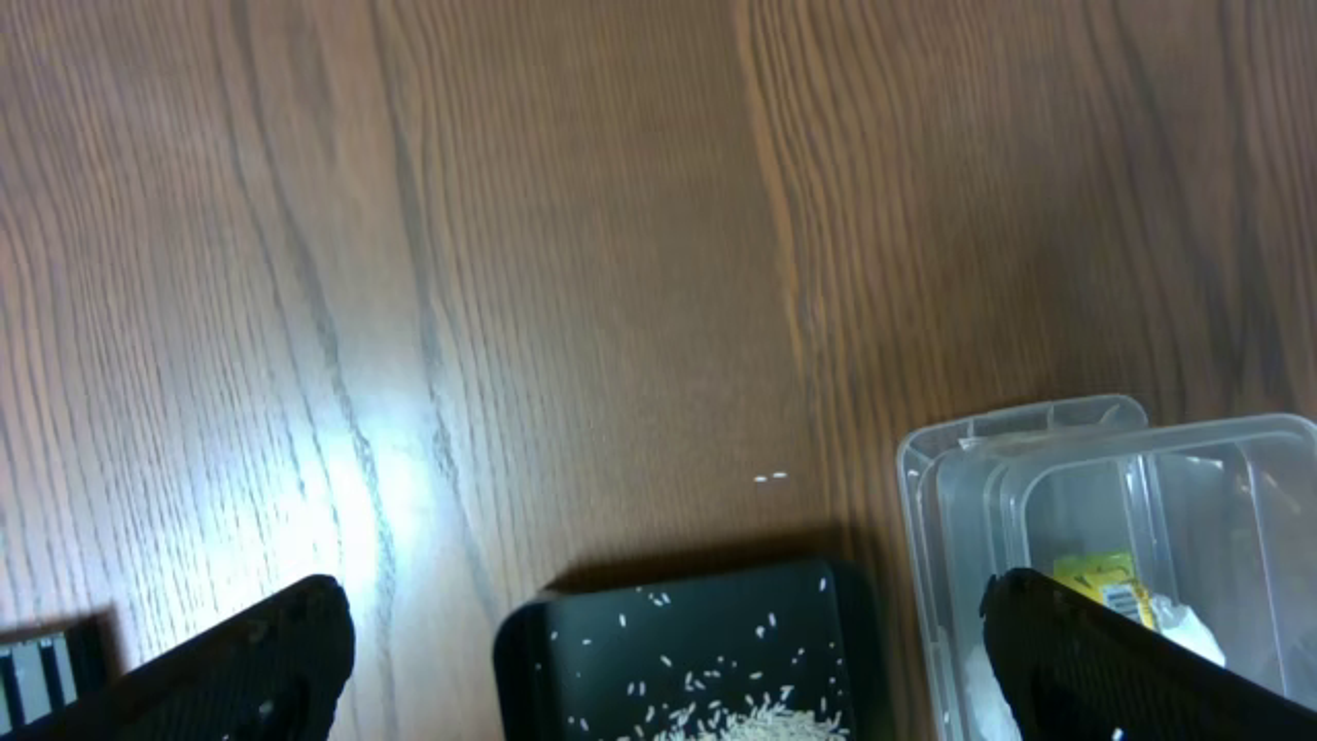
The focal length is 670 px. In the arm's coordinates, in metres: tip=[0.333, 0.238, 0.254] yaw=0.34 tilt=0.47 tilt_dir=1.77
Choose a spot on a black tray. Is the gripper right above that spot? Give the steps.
Black tray: at (680, 630)
Where the gripper would land: (623, 439)
Offset right in the picture ≈ 0.032 m
Offset up in the picture ≈ -0.102 m
Picture right, in the arm's axes = (cos(yaw), sin(yaw)) = (cos(0.34), sin(0.34)) = (0.943, 0.333)
Picture up, in the arm's axes = (-sin(yaw), cos(yaw)) = (-0.333, 0.943)
Move = offset right × picture right + offset up × picture up = 0.032 × (0.943, 0.333) + (-0.102) × (-0.333, 0.943) = (0.064, -0.086) m
Target = tip + move = (0.333, 0.238) + (0.064, -0.086) = (0.397, 0.152) m
Distance to move = √(0.064² + (-0.086)²) = 0.107 m
Lined up (within 0.02 m)? 0.107 ≥ 0.02, so no
